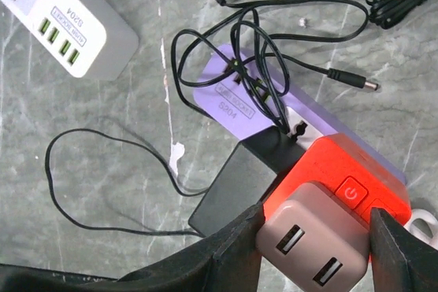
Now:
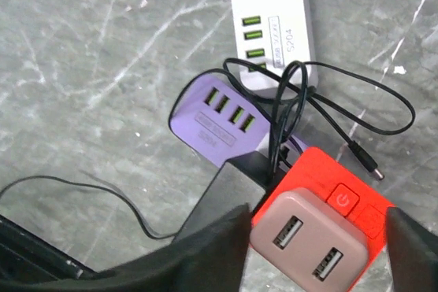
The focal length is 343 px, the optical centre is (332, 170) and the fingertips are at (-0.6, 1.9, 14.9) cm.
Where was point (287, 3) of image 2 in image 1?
out of view
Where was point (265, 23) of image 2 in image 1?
[52, 19]
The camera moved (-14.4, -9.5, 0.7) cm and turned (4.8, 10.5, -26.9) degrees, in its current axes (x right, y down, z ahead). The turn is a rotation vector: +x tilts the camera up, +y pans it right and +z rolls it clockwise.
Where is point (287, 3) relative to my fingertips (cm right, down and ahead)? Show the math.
In image 1: out of view, so can't triangulate
Depth by eye ~ 22.4 cm
Right of the camera = (x - centre x) * depth / focal length = (287 - 332) * 22.4 / 343 = -2.9 cm
Down from the camera = (y - centre y) * depth / focal length = (3 - 170) * 22.4 / 343 = -10.9 cm
From the fingertips = (right, down, depth) - fingertips = (-2.9, -10.9, 22.4) - (-0.6, 1.9, 14.9) = (-2.3, -12.8, 7.5) cm
Is that point where the fingertips would close? no
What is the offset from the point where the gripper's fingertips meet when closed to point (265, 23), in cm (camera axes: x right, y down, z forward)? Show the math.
In image 1: (52, 19)
Lens distortion: small
Corrected for the turn = (52, 19) rotated by (-4.8, -10.5, 26.9) degrees = (61, -105)
Disparity in x = 61 - 265 = -204 px
Pixels from centre = 61 - 332 = -271 px
Depth = (focal length * move right - pixels from centre * move ahead) / disparity = (343 * (-14.4) - (-271) * 0.7) / (-204) = (-4939.2 - (-189.7)) / (-204) = -4749.5 / (-204) = 23.3 cm
Right of the camera = (x - centre x) * depth / focal length = (265 - 332) * 23.3 / 343 = -4.6 cm
Down from the camera = (y - centre y) * depth / focal length = (23 - 170) * 23.3 / 343 = -10.0 cm
From the fingertips = (right, down, depth) - fingertips = (-4.6, -10.0, 23.3) - (-0.6, 1.9, 14.9) = (-4.0, -11.9, 8.4) cm
Is that point where the fingertips would close? no
